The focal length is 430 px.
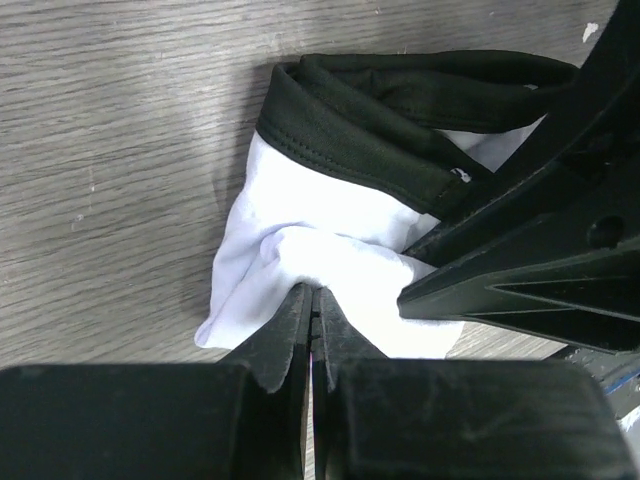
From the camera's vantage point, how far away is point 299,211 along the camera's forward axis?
141mm

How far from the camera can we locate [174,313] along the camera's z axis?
14.8 centimetres

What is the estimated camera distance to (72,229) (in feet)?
0.410

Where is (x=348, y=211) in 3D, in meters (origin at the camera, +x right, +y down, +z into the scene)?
(0.010, -0.010, 0.148)

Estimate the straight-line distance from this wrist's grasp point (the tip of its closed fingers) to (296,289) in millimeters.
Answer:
13

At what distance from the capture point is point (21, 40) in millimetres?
106

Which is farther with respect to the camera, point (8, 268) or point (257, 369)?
point (8, 268)

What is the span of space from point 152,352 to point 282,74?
0.102 meters

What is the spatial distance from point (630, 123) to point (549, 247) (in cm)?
3.8

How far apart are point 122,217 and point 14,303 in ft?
0.129

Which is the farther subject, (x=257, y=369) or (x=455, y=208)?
(x=455, y=208)

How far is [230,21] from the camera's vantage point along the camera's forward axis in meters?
0.126

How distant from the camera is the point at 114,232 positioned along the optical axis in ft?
0.428

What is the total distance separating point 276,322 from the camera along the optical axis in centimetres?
10.8

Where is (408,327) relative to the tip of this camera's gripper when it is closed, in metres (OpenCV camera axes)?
(0.038, 0.015, 0.016)

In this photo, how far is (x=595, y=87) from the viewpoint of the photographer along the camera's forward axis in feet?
0.382

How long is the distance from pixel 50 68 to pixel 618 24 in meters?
0.147

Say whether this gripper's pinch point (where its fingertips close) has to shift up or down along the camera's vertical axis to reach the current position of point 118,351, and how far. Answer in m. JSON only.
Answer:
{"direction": "down", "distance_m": 0.019}

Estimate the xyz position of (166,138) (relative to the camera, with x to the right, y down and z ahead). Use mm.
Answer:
(-46, -30, 129)

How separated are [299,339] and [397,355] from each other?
0.085 metres

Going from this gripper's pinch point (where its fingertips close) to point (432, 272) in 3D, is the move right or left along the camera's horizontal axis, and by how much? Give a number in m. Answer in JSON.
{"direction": "right", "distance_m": 0.043}

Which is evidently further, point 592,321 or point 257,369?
point 592,321

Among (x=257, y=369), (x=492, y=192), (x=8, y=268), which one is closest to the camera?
(x=257, y=369)

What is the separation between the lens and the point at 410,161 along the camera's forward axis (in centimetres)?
14.4

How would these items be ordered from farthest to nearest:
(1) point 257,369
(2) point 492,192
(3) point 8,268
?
(2) point 492,192
(3) point 8,268
(1) point 257,369

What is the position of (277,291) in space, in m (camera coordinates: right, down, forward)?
(-0.014, 0.017, 0.139)
